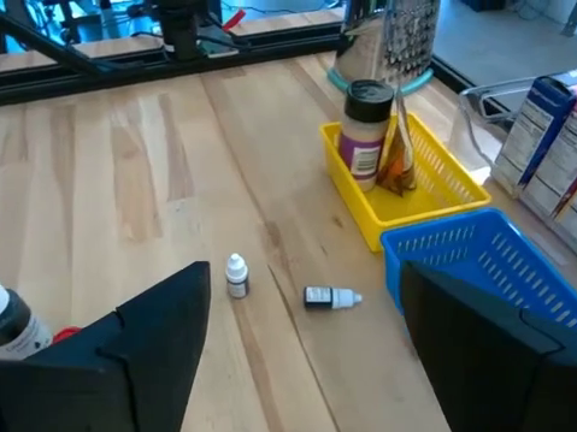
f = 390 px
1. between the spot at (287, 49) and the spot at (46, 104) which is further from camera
The spot at (287, 49)
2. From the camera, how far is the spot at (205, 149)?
About 19 inches
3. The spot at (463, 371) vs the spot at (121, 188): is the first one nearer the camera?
Yes
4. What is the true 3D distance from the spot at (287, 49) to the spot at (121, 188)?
About 15 inches
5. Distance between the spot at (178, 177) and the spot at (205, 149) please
About 2 inches
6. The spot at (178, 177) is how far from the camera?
About 18 inches
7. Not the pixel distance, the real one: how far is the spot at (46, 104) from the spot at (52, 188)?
About 8 inches
